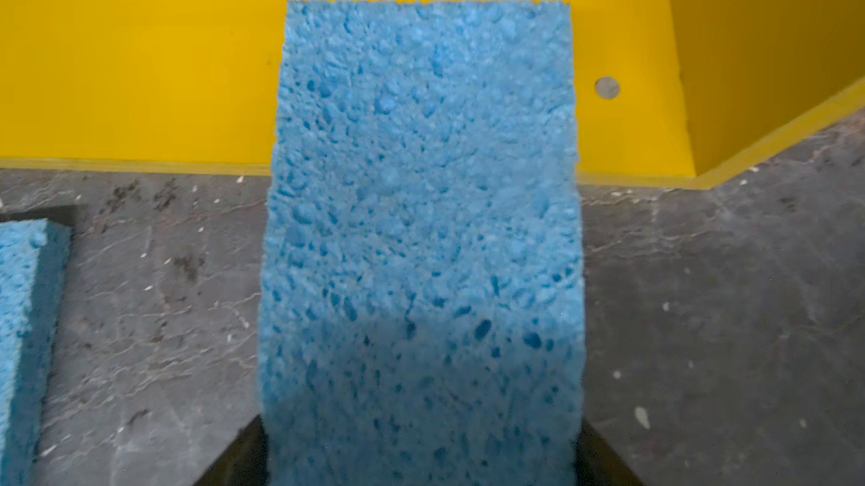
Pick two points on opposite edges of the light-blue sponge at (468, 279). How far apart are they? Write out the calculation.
Actual size: about 6.9 cm
Edges: (262, 273), (582, 283)
Size in the image = sqrt((582 - 262)^2 + (283 - 273)^2) = 320 px
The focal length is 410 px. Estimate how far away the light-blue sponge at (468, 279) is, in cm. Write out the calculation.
Depth = focal length * actual size / size in the image = 410 * 6.9 / 320 = 8.8 cm
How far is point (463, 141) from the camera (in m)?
0.096
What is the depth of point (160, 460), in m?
0.148
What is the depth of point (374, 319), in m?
0.087
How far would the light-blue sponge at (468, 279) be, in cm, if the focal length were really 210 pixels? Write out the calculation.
Depth = focal length * actual size / size in the image = 210 * 6.9 / 320 = 4.5 cm
